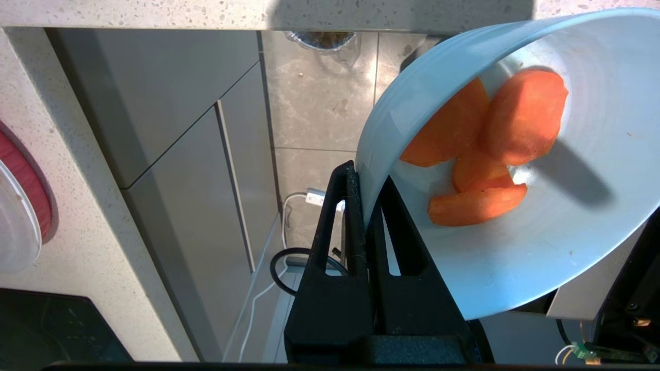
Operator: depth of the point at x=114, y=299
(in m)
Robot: 0.518
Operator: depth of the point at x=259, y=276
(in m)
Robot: 1.134
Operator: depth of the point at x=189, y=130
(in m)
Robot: 0.637
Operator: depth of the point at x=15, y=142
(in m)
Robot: 0.358
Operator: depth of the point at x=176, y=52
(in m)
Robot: 0.576
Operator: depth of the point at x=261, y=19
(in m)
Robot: 0.264
